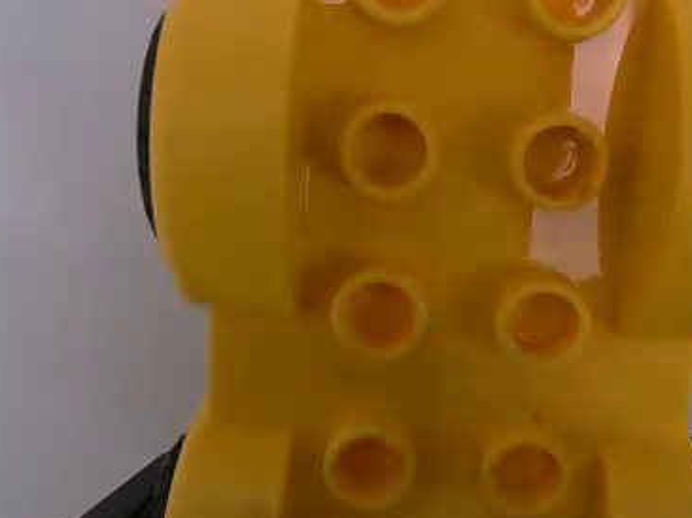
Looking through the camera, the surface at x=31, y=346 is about 4.3 in away.
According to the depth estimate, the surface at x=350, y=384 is 2.9 in from the camera.
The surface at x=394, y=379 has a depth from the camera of 2.9 in.
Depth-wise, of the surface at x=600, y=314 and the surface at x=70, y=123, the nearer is the surface at x=600, y=314.
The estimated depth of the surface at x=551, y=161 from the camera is 2.6 in.
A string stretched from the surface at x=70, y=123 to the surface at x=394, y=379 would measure 2.3 in.
